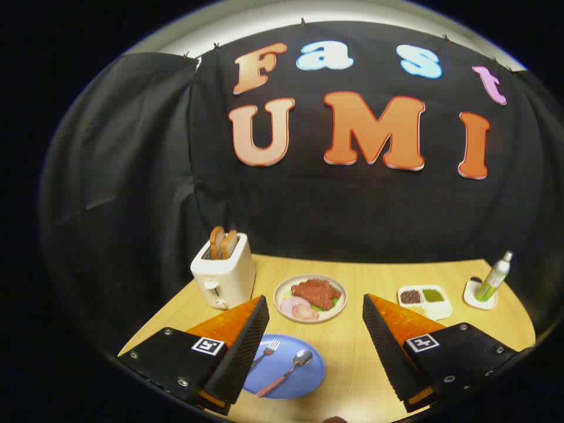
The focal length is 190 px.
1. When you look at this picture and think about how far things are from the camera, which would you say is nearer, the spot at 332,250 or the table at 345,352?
Looking at the spot at 332,250 and the table at 345,352, what sits nearer the lens is the table at 345,352.
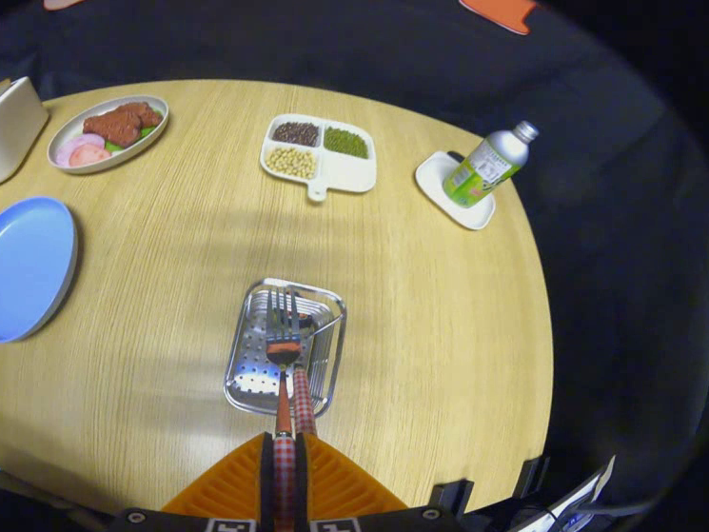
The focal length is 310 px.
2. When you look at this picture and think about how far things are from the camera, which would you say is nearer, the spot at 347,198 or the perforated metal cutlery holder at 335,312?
Looking at the spot at 347,198 and the perforated metal cutlery holder at 335,312, what sits nearer the lens is the perforated metal cutlery holder at 335,312.
